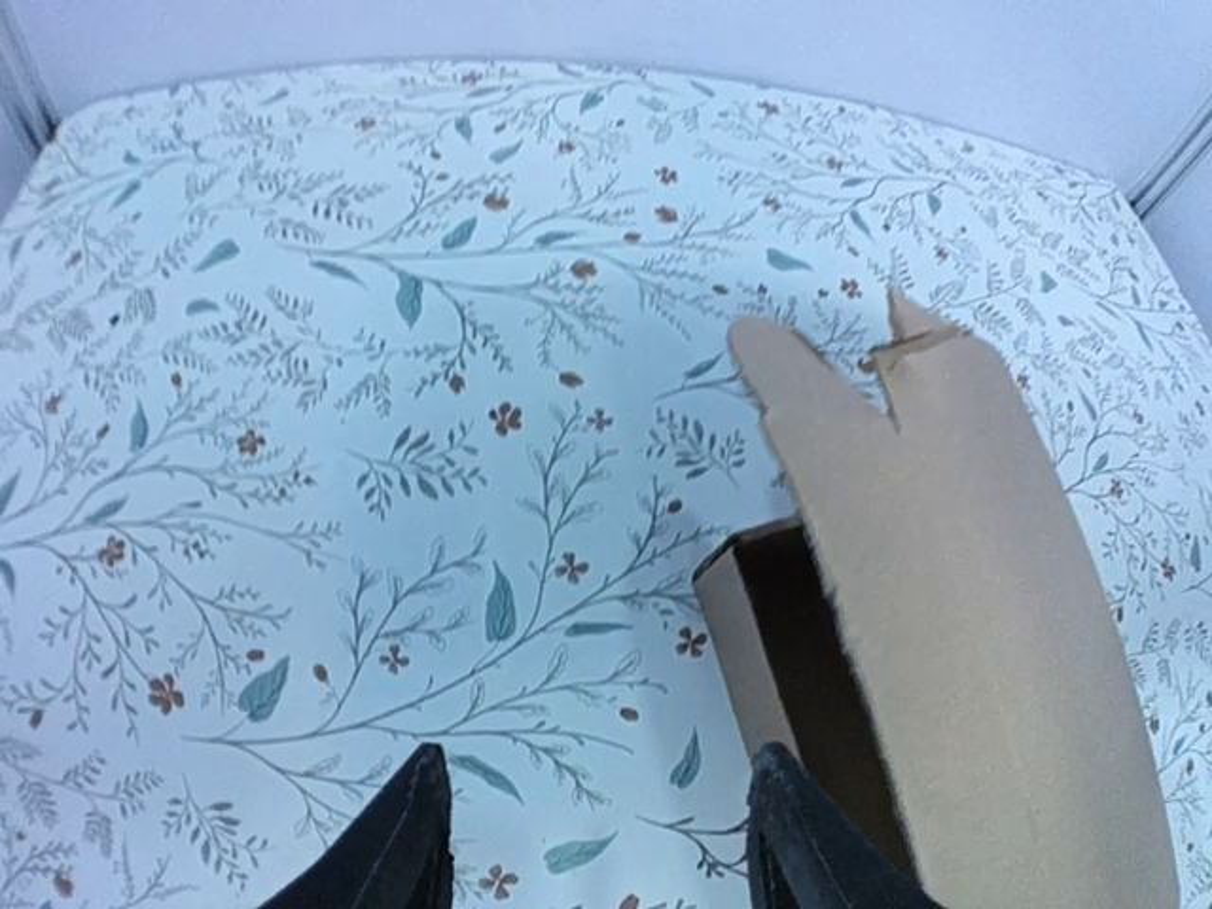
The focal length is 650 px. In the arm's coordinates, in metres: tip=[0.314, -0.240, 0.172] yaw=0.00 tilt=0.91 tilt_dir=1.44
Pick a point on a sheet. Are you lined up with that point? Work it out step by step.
Sheet: pixel (381, 436)
Going straight down, the gripper lands at: (536, 759)
Offset right in the picture ≈ -0.079 m
Offset up in the picture ≈ 0.143 m
Picture right, in the arm's axes = (cos(yaw), sin(yaw)) = (cos(0.00), sin(0.00)) = (1.000, 0.000)
Picture up, in the arm's axes = (-sin(yaw), cos(yaw)) = (0.000, 1.000)
Move = offset right * picture right + offset up * picture up = -0.079 * (1.000, 0.000) + 0.143 * (0.000, 1.000) = (-0.079, 0.143) m
Target = tip + move = (0.314, -0.240) + (-0.079, 0.143) = (0.235, -0.097) m
Length of the move = sqrt((-0.079)^2 + 0.143^2) = 0.163 m
Lined up (within 0.02 m)? 0.163 >= 0.02, so no
